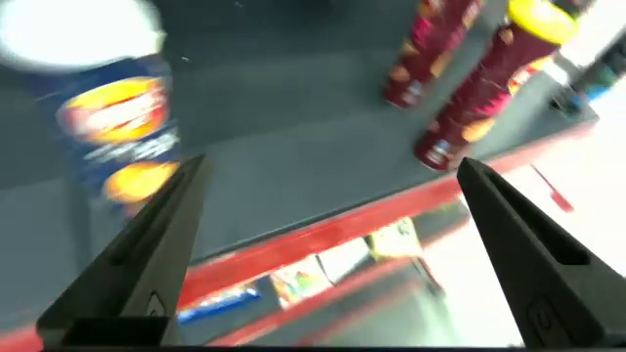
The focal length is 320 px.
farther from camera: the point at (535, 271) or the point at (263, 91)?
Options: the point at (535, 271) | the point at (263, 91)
the point at (263, 91)
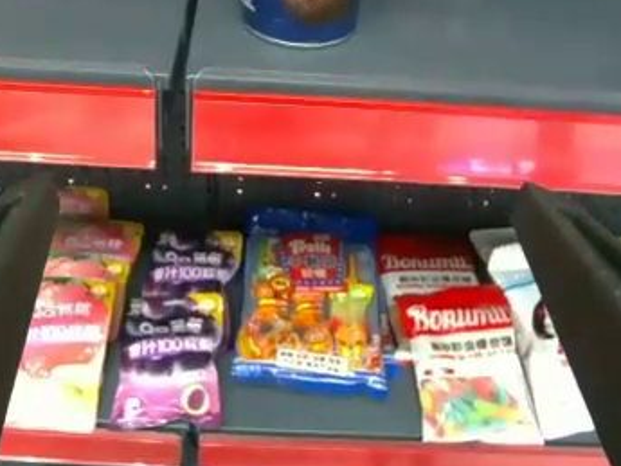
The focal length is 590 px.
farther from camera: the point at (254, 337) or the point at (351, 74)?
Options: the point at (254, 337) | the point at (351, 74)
the point at (254, 337)
